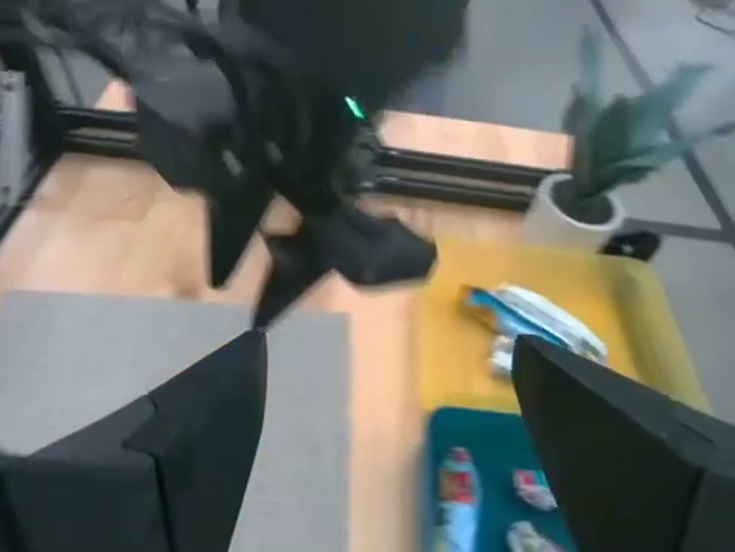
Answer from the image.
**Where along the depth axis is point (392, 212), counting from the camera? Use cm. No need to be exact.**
65 cm

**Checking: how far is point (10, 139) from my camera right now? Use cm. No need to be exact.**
56 cm

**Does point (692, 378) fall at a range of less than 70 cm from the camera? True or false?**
true

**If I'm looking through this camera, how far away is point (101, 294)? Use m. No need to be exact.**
0.51 m

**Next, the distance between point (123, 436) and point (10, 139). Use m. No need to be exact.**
0.66 m

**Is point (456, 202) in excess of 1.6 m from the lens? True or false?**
false

